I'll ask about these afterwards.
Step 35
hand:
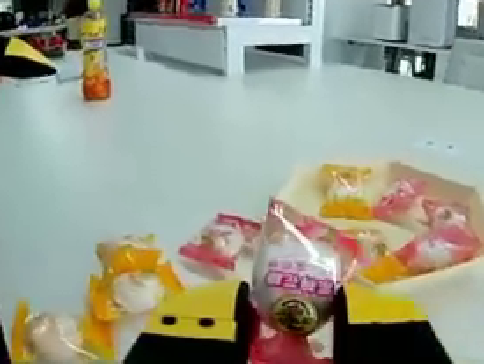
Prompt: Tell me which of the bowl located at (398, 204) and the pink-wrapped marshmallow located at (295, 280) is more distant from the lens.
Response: The bowl.

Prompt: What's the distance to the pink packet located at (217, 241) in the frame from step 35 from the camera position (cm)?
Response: 28.9 cm.

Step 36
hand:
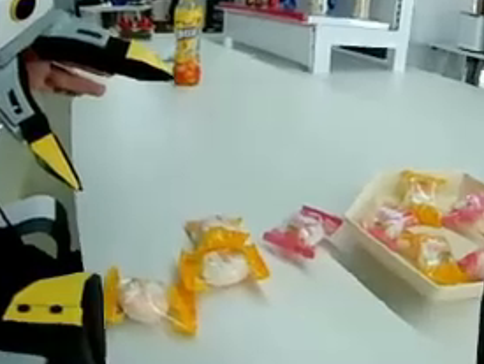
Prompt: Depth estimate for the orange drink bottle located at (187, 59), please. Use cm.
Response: 78.9 cm.

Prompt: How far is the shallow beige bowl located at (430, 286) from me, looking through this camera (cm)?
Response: 23.9 cm.

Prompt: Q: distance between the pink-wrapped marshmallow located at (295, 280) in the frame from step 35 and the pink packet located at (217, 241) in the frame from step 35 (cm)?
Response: 18.5 cm.

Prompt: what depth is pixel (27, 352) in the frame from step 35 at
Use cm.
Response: 18.0 cm.

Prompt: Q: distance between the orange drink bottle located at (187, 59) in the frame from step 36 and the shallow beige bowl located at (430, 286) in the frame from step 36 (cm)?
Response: 70.2 cm.

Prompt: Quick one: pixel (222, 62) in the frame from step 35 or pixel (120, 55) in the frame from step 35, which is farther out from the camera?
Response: Pixel (120, 55) in the frame from step 35.

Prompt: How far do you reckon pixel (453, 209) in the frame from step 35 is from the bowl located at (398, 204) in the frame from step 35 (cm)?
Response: 5.6 cm.

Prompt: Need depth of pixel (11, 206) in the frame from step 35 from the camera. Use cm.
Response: 35.4 cm.

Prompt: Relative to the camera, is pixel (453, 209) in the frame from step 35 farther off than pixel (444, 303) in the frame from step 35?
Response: Yes.

